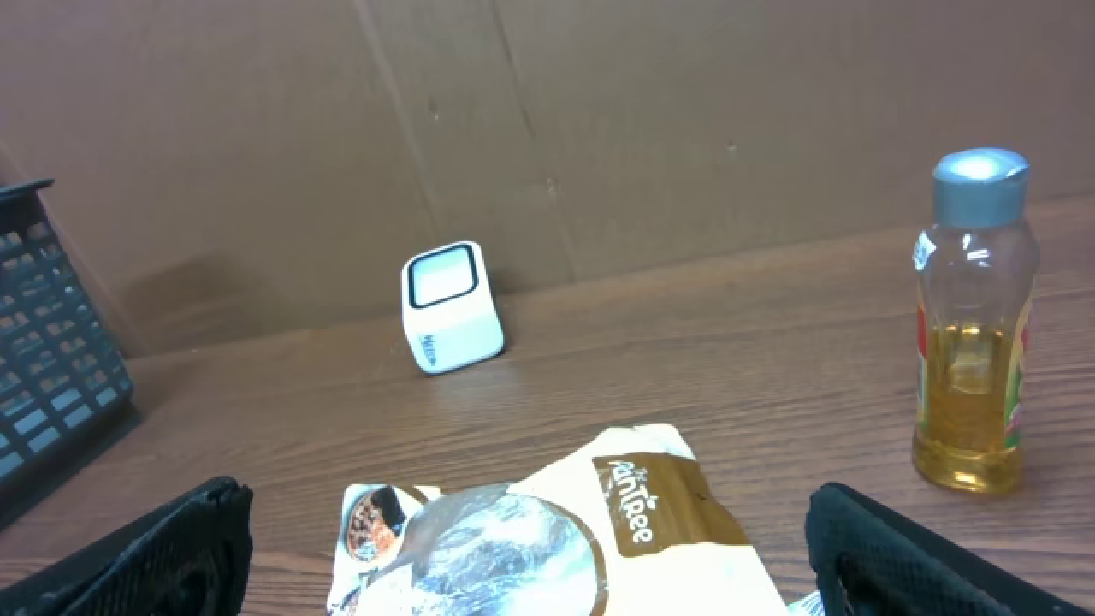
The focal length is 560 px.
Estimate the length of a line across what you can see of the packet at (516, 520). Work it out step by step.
Real span ~ 22.5 cm
Endpoints: (343, 520), (734, 520)
Apparent span = 734 - 343 = 391 px
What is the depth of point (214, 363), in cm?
77.2
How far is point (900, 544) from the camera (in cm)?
7.2
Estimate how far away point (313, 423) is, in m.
0.538
